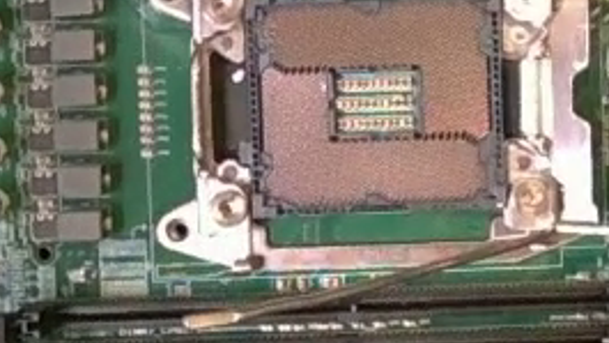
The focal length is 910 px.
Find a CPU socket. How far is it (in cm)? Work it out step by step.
Location: (375, 107)
Endpoints: (251, 107), (499, 99)
Apparent size = √((499 - 251)² + (107 - 99)²) = 248 px
Real size ≈ 5.8 cm
Depth = focal length · real size / apparent size = 910 · 5.8 / 248 = 21.3 cm
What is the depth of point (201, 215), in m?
0.21
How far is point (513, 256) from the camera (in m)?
0.21
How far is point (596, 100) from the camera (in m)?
0.21
